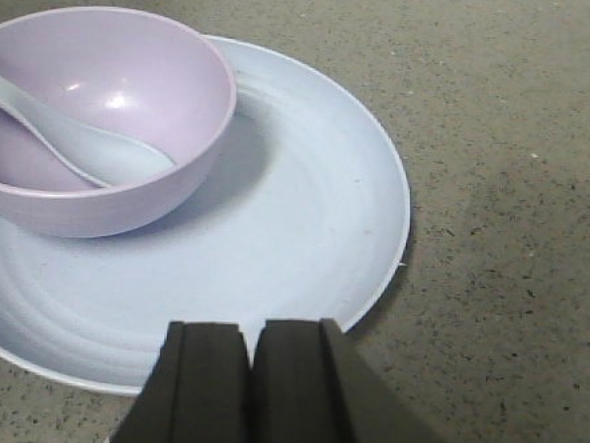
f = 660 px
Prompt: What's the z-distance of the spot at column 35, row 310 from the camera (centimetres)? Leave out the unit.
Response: 26.9

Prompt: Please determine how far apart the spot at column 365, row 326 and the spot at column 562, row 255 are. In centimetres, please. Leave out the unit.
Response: 11.4

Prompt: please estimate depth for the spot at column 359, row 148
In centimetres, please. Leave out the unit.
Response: 34.4

